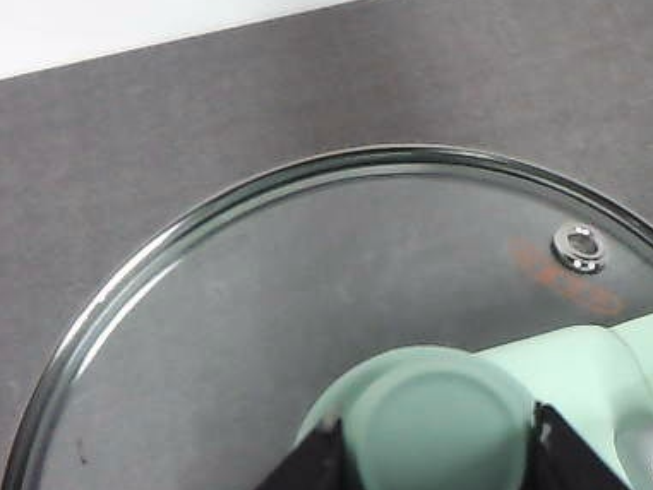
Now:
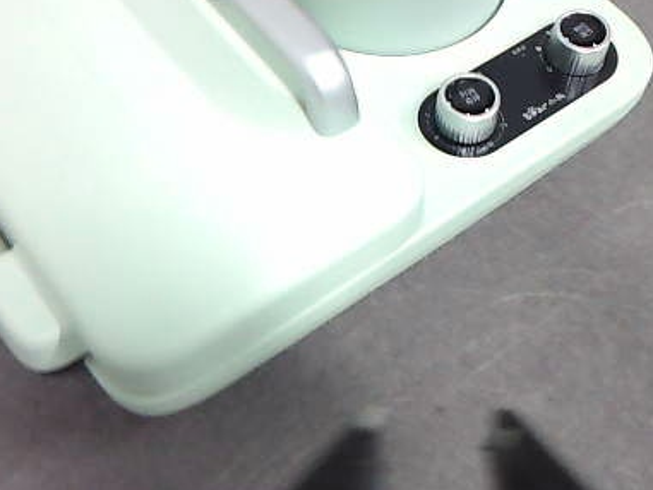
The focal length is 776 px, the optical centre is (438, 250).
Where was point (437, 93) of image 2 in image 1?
out of view
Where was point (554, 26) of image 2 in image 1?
out of view
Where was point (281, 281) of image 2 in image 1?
out of view
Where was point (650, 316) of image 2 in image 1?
out of view
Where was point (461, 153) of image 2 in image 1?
out of view
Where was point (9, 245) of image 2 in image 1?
out of view
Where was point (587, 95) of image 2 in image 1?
out of view
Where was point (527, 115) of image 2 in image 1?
out of view
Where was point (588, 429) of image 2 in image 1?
out of view
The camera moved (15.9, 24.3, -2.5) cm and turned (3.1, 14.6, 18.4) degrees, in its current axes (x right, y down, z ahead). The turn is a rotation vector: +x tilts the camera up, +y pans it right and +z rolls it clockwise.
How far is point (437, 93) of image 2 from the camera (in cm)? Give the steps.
In image 1: out of view, so can't triangulate
Depth by eye ~ 41.7 cm
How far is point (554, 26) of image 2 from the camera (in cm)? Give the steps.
In image 1: out of view, so can't triangulate
Depth by eye ~ 43.3 cm
